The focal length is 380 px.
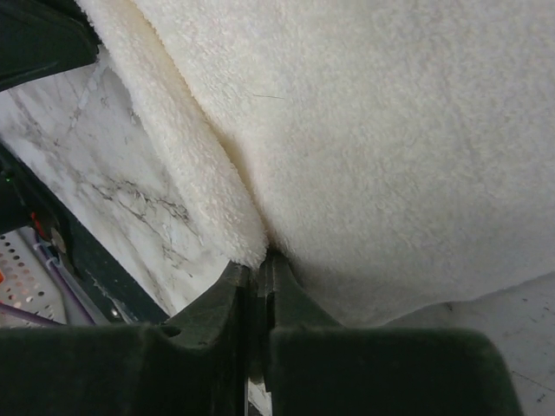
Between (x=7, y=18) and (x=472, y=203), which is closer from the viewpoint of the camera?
(x=472, y=203)

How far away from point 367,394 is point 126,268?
0.303 metres

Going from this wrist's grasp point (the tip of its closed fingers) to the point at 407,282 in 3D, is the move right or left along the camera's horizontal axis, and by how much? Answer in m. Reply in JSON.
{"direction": "right", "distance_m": 0.045}

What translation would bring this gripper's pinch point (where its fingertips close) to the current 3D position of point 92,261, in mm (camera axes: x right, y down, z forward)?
(-176, 33, 220)

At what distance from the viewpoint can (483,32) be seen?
74 millimetres

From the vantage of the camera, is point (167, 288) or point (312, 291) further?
point (167, 288)

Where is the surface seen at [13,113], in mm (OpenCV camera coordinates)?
(-248, -89, 350)

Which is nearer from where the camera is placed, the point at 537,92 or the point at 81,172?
the point at 537,92

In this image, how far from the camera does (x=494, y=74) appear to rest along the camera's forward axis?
0.076 meters

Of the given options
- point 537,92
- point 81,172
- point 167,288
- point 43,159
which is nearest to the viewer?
point 537,92

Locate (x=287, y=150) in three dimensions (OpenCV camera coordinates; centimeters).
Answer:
(0.3, -1.8, 11.6)

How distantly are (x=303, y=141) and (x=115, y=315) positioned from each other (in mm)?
325

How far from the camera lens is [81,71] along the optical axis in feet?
0.711

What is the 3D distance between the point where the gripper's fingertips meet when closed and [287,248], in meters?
0.022

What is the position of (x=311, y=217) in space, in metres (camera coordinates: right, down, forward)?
(0.011, 0.003, 0.119)

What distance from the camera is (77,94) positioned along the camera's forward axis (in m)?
0.232

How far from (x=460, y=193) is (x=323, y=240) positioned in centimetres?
4.4

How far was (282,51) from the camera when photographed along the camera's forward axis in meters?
0.103

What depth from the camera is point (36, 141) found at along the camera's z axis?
1.094 ft

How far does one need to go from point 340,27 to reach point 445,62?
2.6 cm

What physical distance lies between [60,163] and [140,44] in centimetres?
23.1

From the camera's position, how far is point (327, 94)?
0.100 meters

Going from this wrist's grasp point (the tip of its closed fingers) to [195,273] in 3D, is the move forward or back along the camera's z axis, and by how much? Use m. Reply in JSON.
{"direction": "forward", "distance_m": 0.069}

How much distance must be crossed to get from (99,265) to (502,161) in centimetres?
36.1

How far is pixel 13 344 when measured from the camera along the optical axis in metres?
0.032

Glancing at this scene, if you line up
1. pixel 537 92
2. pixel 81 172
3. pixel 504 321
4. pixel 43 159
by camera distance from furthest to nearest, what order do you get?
pixel 43 159, pixel 81 172, pixel 504 321, pixel 537 92

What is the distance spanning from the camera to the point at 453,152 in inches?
3.42
